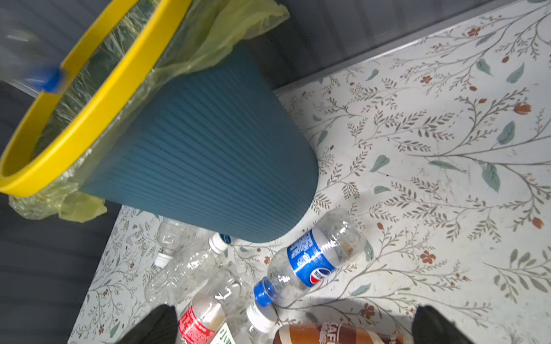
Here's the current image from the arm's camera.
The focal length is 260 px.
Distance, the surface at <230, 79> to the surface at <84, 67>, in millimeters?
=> Straight line: 244 millimeters.
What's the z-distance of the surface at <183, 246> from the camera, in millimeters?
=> That's 515 millimeters.
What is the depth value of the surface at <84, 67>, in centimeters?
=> 36.5 centimeters from the camera.
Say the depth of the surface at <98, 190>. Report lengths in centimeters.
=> Depth: 24.5 centimeters.
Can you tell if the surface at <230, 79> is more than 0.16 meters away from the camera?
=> Yep.
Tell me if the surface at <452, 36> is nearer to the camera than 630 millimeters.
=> Yep.
